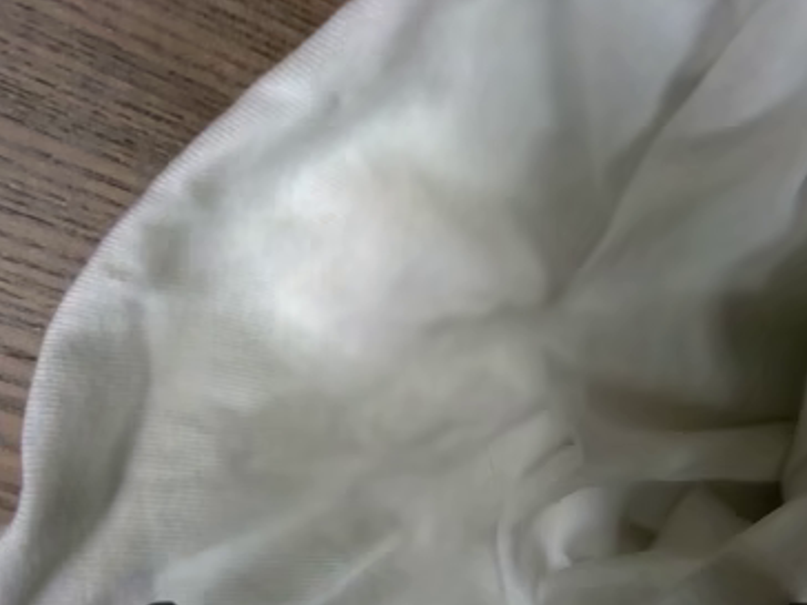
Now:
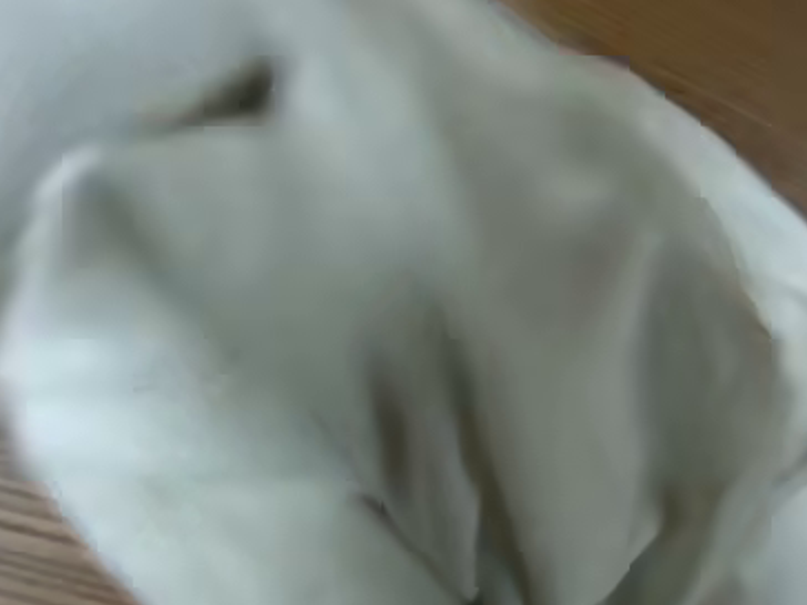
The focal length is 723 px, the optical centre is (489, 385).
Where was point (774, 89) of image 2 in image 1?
out of view
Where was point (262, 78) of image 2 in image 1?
out of view
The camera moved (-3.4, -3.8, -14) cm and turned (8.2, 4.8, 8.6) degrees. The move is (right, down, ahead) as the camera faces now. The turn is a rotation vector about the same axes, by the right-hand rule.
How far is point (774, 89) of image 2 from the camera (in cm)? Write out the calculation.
Same point in image 1: out of view, so can't triangulate
Depth ≈ 22.2 cm
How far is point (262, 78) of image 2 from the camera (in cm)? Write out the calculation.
Same point in image 1: out of view, so can't triangulate
Depth ≈ 19.6 cm
